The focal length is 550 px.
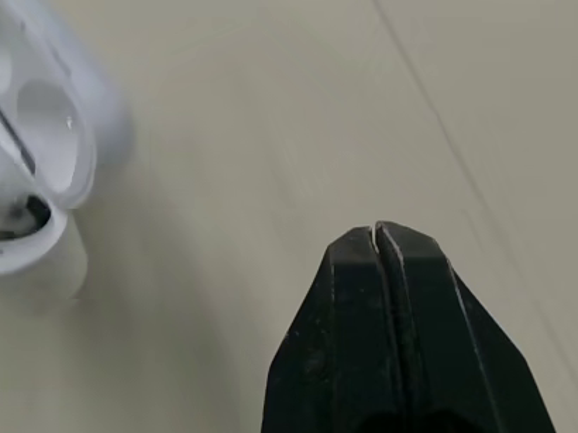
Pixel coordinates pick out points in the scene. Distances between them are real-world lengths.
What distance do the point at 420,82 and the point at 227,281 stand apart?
185 mm

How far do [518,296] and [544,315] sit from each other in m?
0.015

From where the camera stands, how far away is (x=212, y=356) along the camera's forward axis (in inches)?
9.24

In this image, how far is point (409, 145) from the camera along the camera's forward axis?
0.316m

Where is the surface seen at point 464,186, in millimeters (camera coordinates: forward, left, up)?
(304, -99, 17)

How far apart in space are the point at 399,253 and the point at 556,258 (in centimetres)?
24.6

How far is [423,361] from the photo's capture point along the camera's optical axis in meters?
0.061

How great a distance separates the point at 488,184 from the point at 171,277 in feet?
0.596

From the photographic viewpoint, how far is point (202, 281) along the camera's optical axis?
25.2 centimetres

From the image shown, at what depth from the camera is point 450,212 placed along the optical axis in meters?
0.294

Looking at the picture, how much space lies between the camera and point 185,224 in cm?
26.7

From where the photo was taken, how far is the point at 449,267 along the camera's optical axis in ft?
0.241

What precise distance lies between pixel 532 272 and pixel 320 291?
0.238 metres

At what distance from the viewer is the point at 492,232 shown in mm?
290

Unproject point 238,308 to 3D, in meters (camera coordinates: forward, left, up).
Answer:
(0.248, 0.022, -0.040)

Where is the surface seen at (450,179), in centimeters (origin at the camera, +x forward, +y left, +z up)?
(30.5, -9.2, 2.1)

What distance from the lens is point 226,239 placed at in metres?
0.266

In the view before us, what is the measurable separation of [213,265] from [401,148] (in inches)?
5.09
